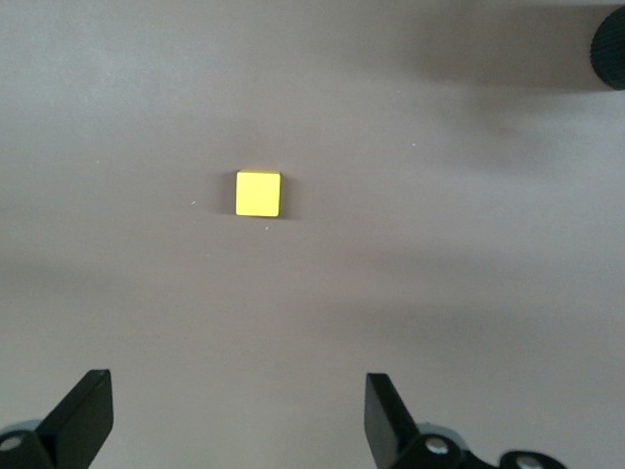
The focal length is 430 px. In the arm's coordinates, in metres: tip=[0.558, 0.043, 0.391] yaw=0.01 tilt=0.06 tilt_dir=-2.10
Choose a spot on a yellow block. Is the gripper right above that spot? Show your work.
Yellow block: at (257, 186)
Going straight down, the gripper lands at: (269, 221)
Offset right in the image ≈ -0.012 m
Offset up in the image ≈ 0.049 m
Image right, in the arm's axes = (cos(yaw), sin(yaw)) = (cos(0.01), sin(0.01)) = (1.000, 0.010)
Image up, in the arm's axes = (-sin(yaw), cos(yaw)) = (-0.010, 1.000)
Move = offset right × image right + offset up × image up = -0.012 × (1.000, 0.010) + 0.049 × (-0.010, 1.000) = (-0.012, 0.049) m
Target = tip + move = (0.558, 0.043) + (-0.012, 0.049) = (0.546, 0.092) m
Distance to move = √((-0.012)² + 0.049²) = 0.050 m
Lined up (within 0.02 m)? 0.050 ≥ 0.02, so no
